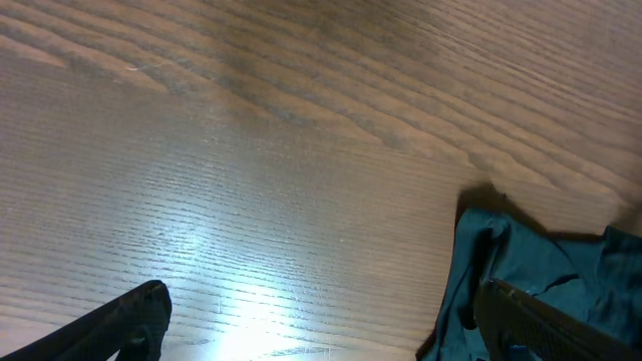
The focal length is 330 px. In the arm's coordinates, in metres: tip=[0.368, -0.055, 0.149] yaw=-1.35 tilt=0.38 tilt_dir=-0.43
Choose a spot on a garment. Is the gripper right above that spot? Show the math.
Garment: at (578, 275)
Spot straight below the gripper: (271, 193)
Gap right in the image ≈ 0.300 m
Gap up in the image ≈ -0.092 m
Image right, in the arm's axes = (cos(yaw), sin(yaw)) = (cos(-1.35), sin(-1.35)) = (0.219, -0.976)
Image up, in the arm's axes = (-sin(yaw), cos(yaw)) = (0.976, 0.219)
Move = gap right × image right + gap up × image up = 0.300 × (0.219, -0.976) + (-0.092) × (0.976, 0.219) = (-0.024, -0.313) m
Target = tip + move = (0.368, -0.055) + (-0.024, -0.313) = (0.344, -0.368) m
Distance to move = √((-0.024)² + (-0.313)²) = 0.314 m
Lined up (within 0.02 m)? 0.314 ≥ 0.02, so no
